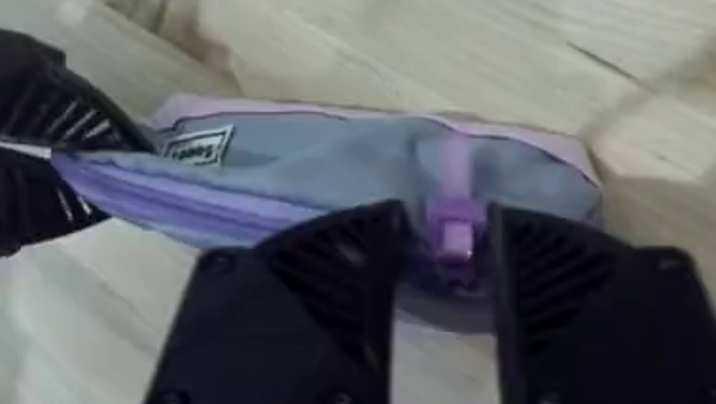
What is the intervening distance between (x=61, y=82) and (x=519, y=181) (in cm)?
17.3

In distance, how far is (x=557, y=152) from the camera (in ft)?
0.856

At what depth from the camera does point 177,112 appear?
33.4cm

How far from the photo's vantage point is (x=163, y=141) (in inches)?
11.96

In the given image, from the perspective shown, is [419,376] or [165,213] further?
[419,376]

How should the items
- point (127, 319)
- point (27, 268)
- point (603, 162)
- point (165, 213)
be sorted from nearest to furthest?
point (165, 213)
point (603, 162)
point (127, 319)
point (27, 268)

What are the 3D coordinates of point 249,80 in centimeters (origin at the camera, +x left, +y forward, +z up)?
(5.3, 34.5, 6.0)

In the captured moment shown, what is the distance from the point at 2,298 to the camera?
44.6 cm

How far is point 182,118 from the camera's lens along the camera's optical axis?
0.318m

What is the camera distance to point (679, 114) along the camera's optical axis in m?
0.255

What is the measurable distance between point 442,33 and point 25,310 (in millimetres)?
303

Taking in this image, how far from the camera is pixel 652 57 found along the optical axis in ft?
0.842

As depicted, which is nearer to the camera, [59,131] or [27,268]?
[59,131]

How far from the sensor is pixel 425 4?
11.70 inches

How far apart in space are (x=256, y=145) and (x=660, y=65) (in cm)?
16.0

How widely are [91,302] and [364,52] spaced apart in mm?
218

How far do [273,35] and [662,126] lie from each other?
0.601ft

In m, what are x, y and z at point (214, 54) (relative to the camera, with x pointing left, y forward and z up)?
(0.071, 0.352, 0.074)

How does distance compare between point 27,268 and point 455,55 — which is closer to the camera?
point 455,55

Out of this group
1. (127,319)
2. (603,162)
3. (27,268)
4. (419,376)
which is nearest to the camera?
(603,162)

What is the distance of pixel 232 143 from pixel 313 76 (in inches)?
2.54

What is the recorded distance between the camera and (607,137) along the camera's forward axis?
0.883 feet

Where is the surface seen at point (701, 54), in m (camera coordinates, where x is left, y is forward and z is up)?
(-0.131, 0.248, 0.056)
